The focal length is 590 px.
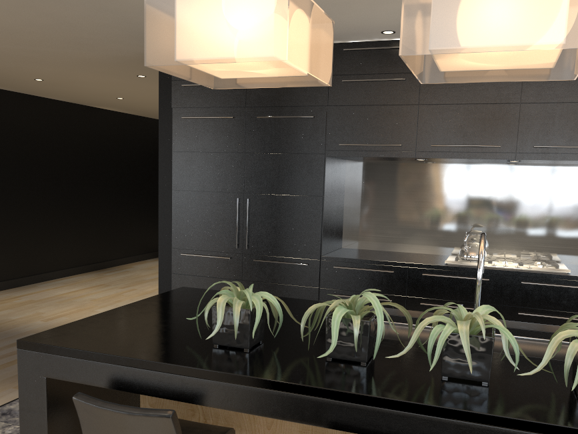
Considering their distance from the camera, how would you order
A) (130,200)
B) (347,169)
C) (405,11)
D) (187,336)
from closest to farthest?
(405,11) → (187,336) → (347,169) → (130,200)

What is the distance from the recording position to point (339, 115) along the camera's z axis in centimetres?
478

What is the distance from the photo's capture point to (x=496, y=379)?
1.79m

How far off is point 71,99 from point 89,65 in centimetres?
305

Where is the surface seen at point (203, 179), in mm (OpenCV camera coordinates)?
(-752, -332, 5213)

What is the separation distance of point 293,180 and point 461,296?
1.63 metres

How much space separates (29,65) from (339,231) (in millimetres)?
3669

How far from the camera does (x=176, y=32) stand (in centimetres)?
209

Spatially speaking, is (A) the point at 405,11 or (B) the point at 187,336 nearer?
(A) the point at 405,11

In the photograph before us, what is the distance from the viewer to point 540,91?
4.29 metres

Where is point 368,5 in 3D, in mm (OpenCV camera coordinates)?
(489, -1302, 3775)

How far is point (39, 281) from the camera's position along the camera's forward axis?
28.5 feet

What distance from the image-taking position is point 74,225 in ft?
31.0

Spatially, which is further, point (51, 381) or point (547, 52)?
point (51, 381)

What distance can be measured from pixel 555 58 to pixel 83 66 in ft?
17.2

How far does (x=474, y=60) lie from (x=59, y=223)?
8.25m

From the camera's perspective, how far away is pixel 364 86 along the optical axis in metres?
4.71

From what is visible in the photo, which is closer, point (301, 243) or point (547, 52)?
point (547, 52)

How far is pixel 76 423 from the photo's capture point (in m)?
2.16

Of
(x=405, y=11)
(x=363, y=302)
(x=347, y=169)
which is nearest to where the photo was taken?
(x=405, y=11)

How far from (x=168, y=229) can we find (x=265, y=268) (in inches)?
39.6

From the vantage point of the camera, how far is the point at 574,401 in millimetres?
1634

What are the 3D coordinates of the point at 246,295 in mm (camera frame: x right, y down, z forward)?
(-151, 279, 2068)
